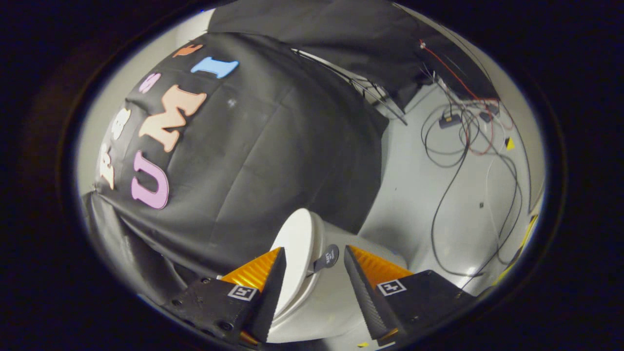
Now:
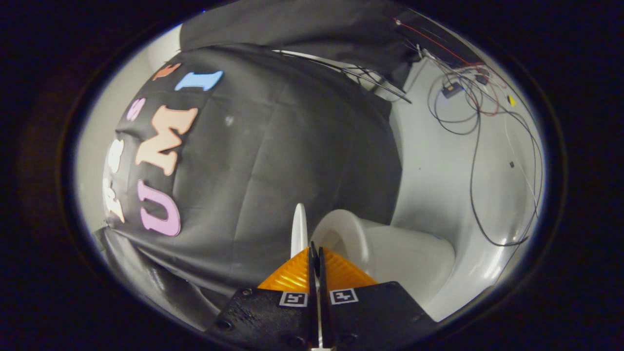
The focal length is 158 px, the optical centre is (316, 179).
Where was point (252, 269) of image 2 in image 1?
[227, 251]
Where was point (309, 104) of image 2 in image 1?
[310, 110]
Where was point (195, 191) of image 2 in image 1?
[189, 171]
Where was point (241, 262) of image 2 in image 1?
[216, 243]
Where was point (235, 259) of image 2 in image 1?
[212, 239]
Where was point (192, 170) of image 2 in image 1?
[190, 151]
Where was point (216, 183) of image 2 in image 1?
[209, 167]
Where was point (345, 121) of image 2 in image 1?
[338, 132]
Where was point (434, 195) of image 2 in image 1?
[402, 212]
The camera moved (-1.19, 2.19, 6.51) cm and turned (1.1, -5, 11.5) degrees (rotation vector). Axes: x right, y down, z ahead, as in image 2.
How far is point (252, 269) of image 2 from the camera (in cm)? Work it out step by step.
Same point in image 1: (227, 251)
Lens distortion: too large to triangulate
Depth by eye ≈ 53.1 cm
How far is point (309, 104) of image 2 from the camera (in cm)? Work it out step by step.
Same point in image 1: (310, 110)
Lens distortion: too large to triangulate
Depth by eye ≈ 55.2 cm
